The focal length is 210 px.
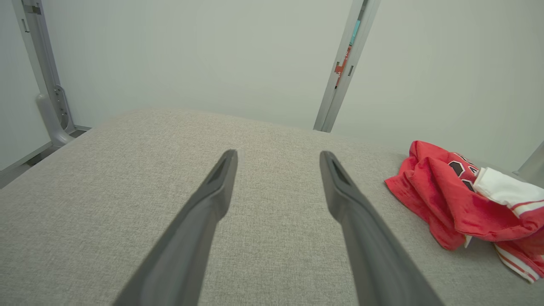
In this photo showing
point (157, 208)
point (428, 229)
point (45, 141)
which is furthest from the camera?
point (45, 141)

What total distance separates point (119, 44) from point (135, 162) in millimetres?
617

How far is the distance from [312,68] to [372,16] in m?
0.235

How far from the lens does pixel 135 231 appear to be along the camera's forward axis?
0.201m

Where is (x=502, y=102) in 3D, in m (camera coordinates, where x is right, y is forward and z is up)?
(0.901, 0.763, 0.172)

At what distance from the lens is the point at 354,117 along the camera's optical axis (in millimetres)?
797

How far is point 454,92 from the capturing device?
0.747 meters

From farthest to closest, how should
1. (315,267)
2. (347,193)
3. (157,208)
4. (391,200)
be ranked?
(391,200)
(157,208)
(315,267)
(347,193)

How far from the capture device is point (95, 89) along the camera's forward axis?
743 millimetres

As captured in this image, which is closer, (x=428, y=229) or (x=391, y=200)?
(x=428, y=229)

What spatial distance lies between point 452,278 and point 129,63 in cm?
94.5

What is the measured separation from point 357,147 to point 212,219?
16.82 inches

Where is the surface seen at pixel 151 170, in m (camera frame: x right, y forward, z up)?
(-0.160, 0.275, -0.032)

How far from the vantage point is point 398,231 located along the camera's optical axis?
0.852ft

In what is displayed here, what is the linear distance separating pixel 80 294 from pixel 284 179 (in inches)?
9.29

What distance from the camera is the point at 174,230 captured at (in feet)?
0.208

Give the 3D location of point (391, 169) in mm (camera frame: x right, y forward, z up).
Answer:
(225, 388, -44)

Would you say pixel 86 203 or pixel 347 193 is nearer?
pixel 347 193

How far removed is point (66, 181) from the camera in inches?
9.46

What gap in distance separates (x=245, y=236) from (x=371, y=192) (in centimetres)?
20.5

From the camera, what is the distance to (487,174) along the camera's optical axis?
247mm

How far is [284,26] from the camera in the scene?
647 millimetres

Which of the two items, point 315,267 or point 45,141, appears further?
point 45,141
